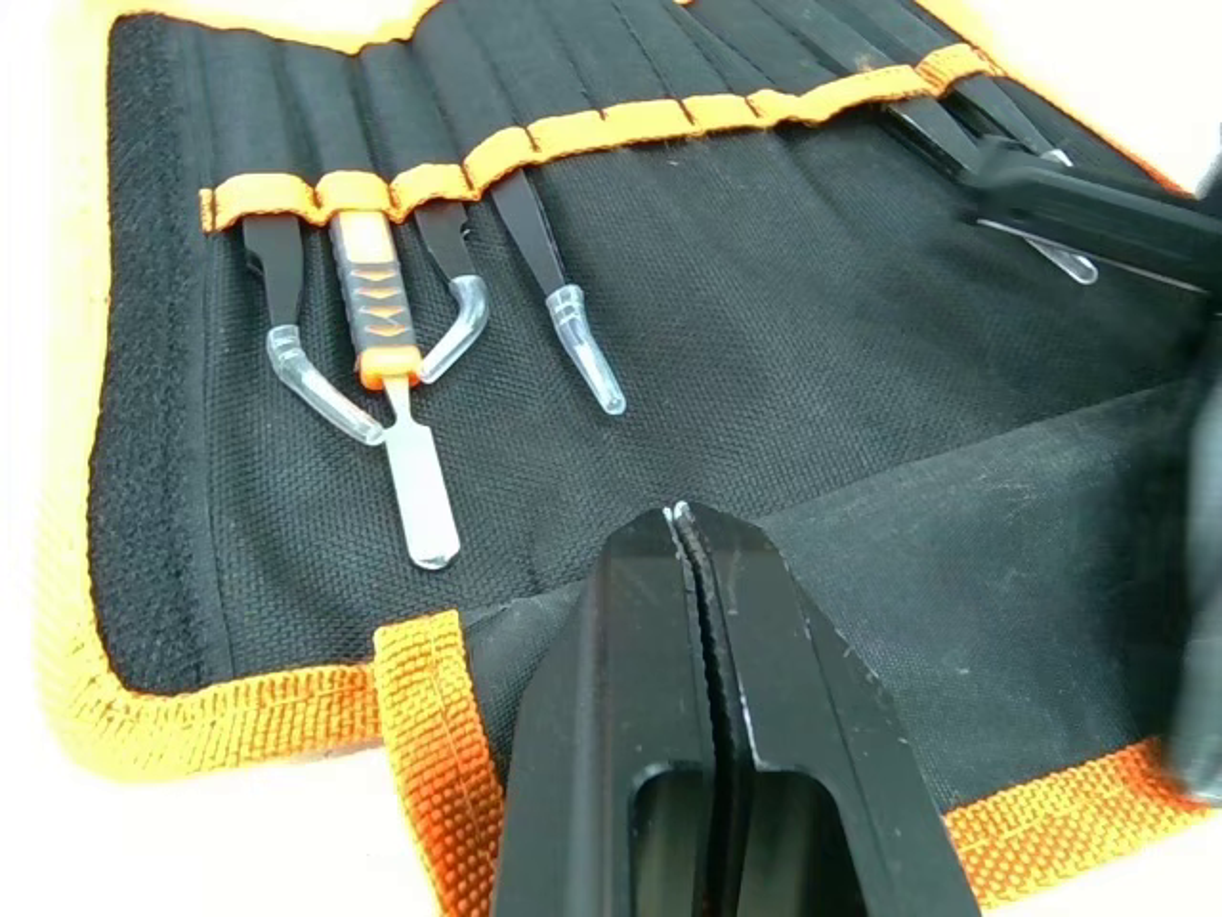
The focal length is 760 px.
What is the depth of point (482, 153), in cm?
14.6
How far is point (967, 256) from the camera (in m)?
0.147
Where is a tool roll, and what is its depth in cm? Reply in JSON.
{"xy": [860, 371], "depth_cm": 12.7}
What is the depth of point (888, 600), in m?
0.099
